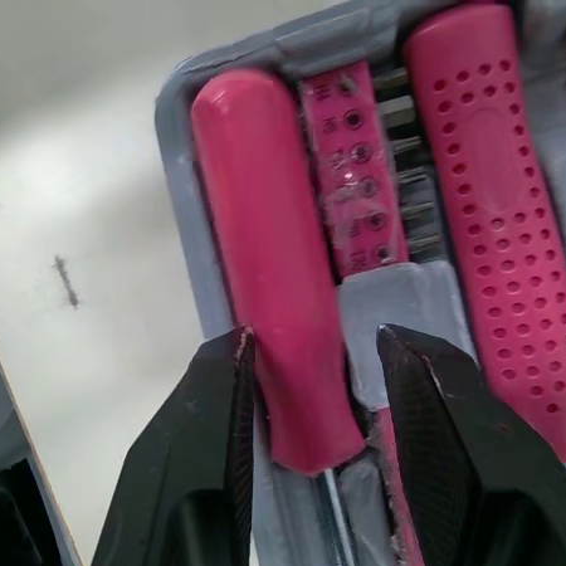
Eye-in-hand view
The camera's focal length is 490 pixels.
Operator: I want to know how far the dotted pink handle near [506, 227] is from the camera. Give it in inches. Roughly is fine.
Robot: 4 in
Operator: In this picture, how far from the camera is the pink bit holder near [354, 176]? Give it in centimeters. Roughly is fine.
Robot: 11 cm
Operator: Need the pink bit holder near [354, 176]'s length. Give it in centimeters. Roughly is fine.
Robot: 5 cm
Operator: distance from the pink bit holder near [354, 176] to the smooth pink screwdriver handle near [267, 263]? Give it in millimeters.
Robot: 29 mm
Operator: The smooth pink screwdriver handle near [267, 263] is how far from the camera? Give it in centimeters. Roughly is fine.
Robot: 11 cm
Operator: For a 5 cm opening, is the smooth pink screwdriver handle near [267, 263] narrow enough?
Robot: yes
